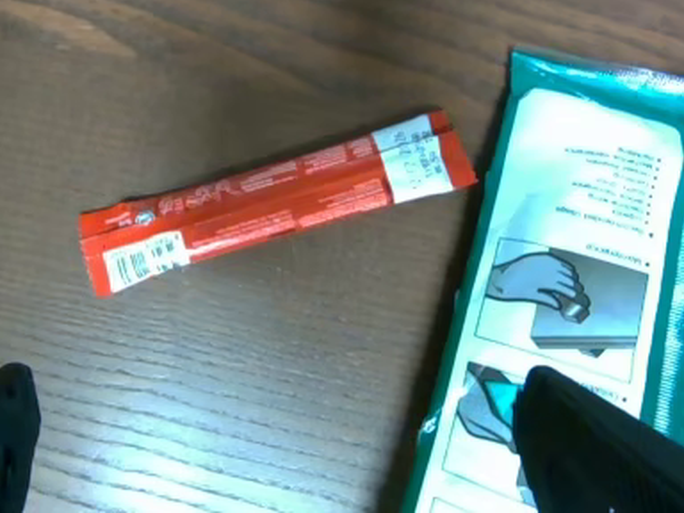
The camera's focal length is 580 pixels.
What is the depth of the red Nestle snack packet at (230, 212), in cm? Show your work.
Real size ≈ 15.8 cm
Opposite edges: (84, 257), (461, 143)
Apparent size = √((461 - 84)² + (257 - 143)²) = 394 px
Depth = focal length · real size / apparent size = 580 · 15.8 / 394 = 23.3 cm
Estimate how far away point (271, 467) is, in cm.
22.6
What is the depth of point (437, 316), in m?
0.233
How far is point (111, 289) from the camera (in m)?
0.231
